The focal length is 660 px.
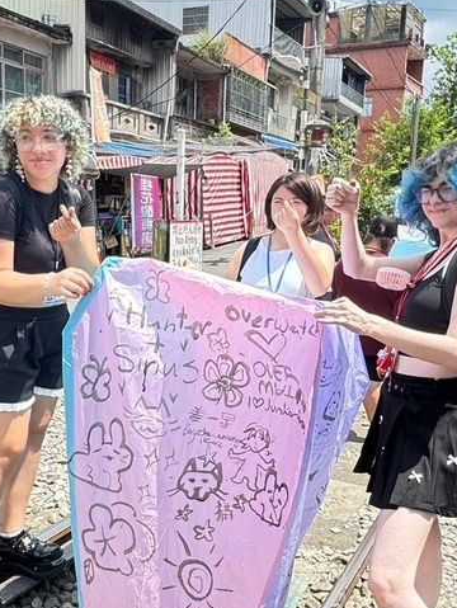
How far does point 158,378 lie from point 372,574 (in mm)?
1022

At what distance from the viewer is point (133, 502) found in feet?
8.19

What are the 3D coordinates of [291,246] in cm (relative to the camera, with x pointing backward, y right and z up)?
(-322, 30, 27)

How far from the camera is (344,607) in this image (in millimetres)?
3299

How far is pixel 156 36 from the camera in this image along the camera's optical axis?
24432 millimetres

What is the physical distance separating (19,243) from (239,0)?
109ft

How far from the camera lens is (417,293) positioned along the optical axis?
231cm

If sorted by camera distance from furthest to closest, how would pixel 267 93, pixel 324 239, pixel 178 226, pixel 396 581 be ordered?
pixel 267 93 > pixel 178 226 > pixel 324 239 > pixel 396 581

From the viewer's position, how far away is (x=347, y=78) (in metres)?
45.1

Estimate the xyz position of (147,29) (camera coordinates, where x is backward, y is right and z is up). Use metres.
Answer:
(-23.93, -2.85, 9.59)

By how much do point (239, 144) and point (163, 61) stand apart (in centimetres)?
425

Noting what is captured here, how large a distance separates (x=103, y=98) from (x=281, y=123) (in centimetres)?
1955

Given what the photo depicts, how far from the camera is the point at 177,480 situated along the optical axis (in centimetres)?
246

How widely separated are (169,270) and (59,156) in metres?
0.76

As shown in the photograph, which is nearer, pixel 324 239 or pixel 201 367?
pixel 201 367

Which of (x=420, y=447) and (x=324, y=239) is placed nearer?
(x=420, y=447)

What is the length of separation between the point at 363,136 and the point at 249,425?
52.5m

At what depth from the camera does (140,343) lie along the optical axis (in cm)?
253

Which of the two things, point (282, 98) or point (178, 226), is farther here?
point (282, 98)

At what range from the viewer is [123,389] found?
2.52m

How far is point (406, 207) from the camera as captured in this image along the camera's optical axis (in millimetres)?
2630

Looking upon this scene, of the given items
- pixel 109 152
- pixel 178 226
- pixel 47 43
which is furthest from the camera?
pixel 47 43

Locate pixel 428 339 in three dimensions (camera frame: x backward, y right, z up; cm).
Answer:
(-208, 62, -11)
